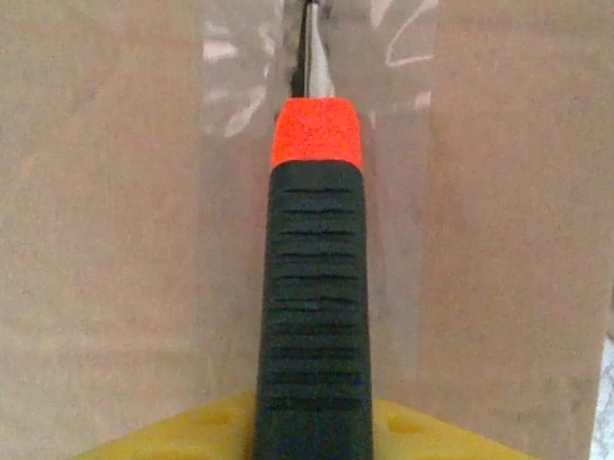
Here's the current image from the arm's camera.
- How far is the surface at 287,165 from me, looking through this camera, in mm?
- 74 mm
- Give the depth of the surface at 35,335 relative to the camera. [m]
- 0.096 m
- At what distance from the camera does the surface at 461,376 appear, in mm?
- 106 mm
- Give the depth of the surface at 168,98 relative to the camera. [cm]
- 8.9 cm
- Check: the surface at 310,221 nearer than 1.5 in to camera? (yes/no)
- no
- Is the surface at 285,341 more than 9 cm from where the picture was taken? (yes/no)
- no
